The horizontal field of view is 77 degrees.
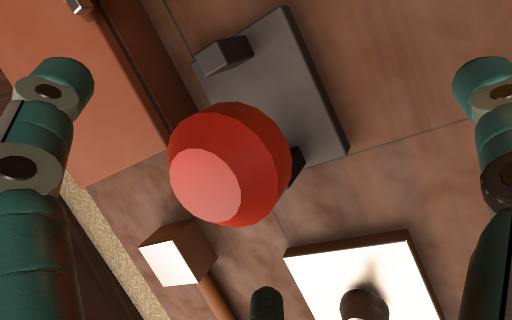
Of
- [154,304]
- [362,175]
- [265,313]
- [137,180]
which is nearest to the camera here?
[265,313]

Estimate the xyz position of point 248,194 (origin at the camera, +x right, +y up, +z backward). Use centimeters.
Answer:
(-0.2, -0.9, -8.1)

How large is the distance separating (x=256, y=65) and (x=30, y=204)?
184mm

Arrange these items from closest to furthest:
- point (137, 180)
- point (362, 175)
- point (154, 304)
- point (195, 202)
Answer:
point (195, 202)
point (362, 175)
point (137, 180)
point (154, 304)

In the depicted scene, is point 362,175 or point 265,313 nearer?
point 265,313

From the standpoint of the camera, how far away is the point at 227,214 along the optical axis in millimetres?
84

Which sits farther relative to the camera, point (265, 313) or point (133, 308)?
point (133, 308)

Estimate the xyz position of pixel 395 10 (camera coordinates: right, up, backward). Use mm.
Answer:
(84, 90, -192)

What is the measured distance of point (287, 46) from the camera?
8.29 inches

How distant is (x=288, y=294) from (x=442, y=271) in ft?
0.483

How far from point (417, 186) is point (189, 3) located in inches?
8.58

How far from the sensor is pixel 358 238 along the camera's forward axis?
0.262 m

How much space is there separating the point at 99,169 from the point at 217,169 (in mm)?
233

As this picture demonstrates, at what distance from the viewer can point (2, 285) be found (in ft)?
0.166

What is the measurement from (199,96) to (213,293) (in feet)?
0.714

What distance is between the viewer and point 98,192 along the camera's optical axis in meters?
0.395

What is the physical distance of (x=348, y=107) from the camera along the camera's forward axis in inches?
8.95

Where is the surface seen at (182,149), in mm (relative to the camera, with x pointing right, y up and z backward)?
(-19, 3, -82)

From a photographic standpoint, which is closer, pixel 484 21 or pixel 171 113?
pixel 484 21

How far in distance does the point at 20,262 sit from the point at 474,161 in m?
0.239

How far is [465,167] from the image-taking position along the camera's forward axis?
8.33 inches

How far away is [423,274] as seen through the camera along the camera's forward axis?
9.55 inches

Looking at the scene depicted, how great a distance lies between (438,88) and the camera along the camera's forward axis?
0.200 m
